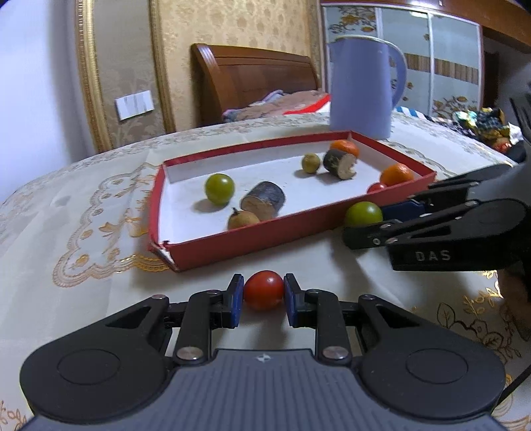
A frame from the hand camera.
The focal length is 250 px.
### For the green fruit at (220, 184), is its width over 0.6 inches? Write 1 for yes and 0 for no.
1

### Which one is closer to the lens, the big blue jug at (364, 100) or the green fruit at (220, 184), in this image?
The green fruit.

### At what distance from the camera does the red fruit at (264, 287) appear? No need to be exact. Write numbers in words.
Five inches.

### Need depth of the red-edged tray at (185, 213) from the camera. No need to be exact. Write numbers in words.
Eleven inches.

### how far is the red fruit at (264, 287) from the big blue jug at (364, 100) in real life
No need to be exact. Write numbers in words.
Nineteen inches.

